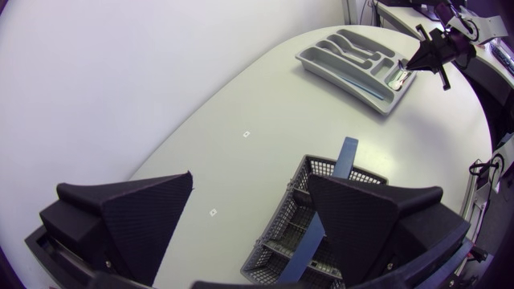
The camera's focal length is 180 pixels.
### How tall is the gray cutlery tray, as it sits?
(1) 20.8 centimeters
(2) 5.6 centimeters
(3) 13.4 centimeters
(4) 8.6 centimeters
2

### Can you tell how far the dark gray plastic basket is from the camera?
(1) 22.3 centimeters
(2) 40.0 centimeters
1

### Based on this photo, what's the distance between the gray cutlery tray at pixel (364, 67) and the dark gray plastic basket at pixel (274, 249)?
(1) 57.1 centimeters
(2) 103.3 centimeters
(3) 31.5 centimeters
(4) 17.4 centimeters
1

